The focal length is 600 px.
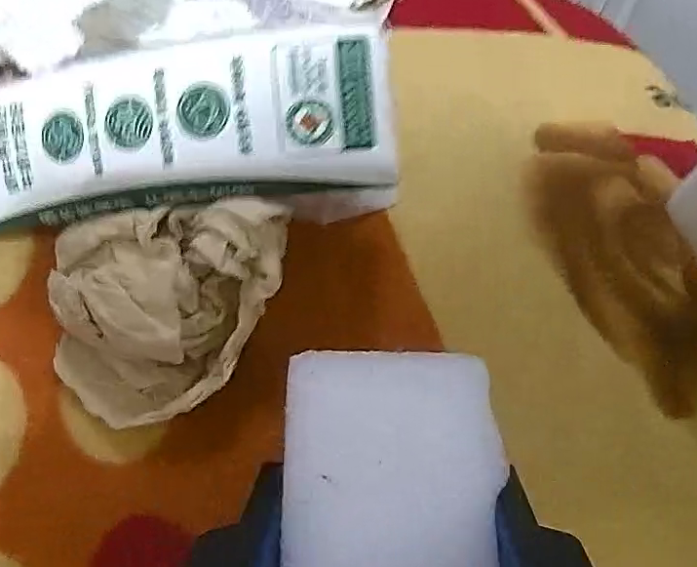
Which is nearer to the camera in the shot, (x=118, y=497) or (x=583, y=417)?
(x=118, y=497)

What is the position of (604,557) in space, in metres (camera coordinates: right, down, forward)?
(0.064, 0.068, 0.130)

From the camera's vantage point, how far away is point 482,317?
0.563 feet

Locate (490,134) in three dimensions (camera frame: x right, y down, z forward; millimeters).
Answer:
(56, -60, 229)

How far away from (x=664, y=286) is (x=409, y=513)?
147 mm

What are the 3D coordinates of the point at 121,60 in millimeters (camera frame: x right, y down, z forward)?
(-50, -49, 118)

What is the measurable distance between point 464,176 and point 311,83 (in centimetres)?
10.6

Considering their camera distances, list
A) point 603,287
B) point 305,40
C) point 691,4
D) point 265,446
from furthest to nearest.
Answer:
1. point 691,4
2. point 603,287
3. point 265,446
4. point 305,40

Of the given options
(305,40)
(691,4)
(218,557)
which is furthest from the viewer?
(691,4)

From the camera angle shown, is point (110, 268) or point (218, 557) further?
point (110, 268)

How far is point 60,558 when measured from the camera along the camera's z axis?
0.110 metres

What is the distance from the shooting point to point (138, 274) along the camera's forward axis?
0.385 ft

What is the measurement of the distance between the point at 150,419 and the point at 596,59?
11.42 inches

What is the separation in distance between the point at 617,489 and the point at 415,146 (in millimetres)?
136

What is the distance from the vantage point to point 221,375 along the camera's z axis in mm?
128

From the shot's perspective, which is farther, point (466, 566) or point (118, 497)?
point (118, 497)

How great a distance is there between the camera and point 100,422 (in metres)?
0.132

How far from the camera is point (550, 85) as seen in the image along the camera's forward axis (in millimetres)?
263

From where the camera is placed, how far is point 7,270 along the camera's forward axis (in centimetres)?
15.4

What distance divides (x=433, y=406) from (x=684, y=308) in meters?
0.131

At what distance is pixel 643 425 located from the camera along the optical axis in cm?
15.7

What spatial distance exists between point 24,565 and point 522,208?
0.610 feet

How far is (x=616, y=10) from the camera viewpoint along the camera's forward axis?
97.4 centimetres
